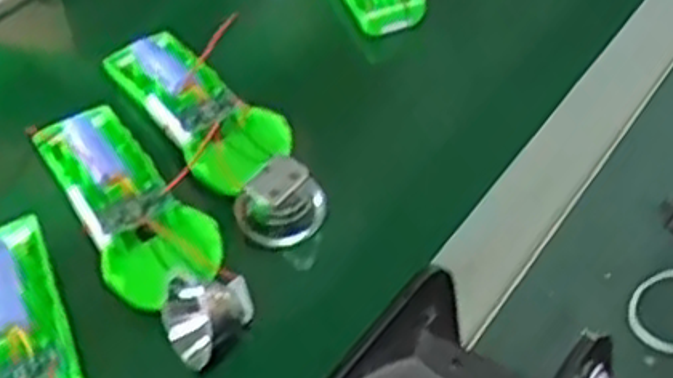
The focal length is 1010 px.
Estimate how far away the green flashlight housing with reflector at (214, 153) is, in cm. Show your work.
Edges: (143, 36), (315, 234)
Physical size ≈ 14.5 cm
Size in pixels = √((315 − 143)² + (234 − 36)²) = 262 px
Distance = focal length × physical size ÷ size in pixels = 1010 × 14.5 ÷ 262 = 55.9 cm
